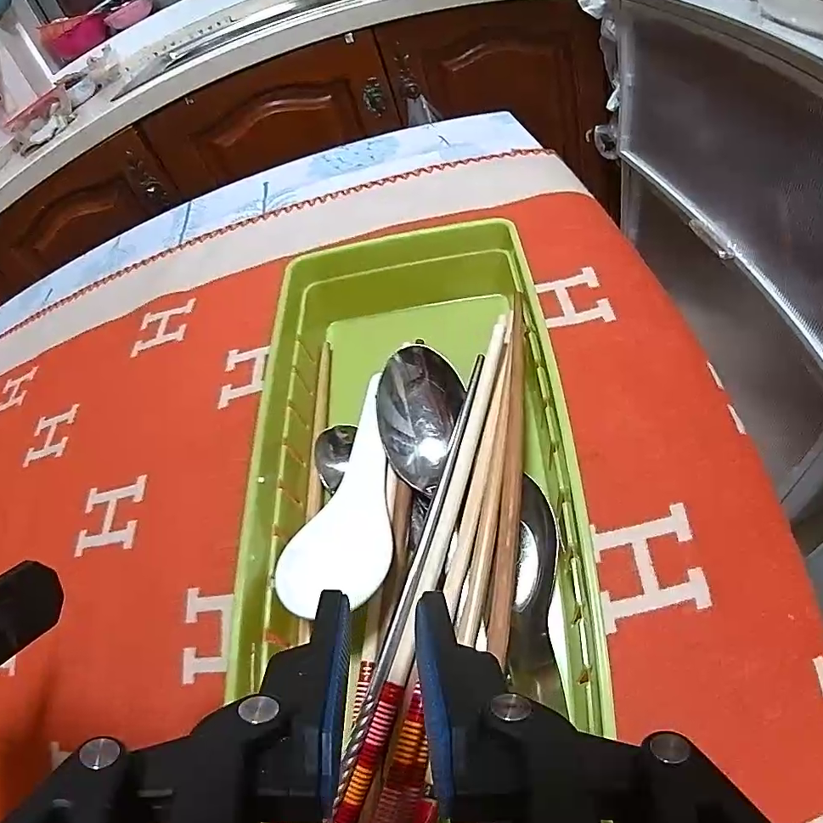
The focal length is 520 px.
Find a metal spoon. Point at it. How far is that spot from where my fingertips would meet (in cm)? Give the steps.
Where the fingertips would meet: at (382, 624), depth ≈ 12.9 cm
Metal spoon: at (419, 403), depth ≈ 21.0 cm
Forward = object depth − fingertip depth = 21.0 − 12.9 = 8.1 cm
Right of the fingertips ≈ 1.6 cm
Down from the fingertips ≈ -6.8 cm
Total distance = √(forward² + right² + down²) = √(8.1² + 1.6² + (-6.8)²) = 10.7 cm
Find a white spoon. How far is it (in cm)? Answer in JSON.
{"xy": [344, 549], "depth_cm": 19.3}
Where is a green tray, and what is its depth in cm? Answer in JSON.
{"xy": [438, 288], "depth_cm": 26.8}
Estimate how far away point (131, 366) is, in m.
0.333
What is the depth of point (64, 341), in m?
0.388
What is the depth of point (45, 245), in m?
0.692
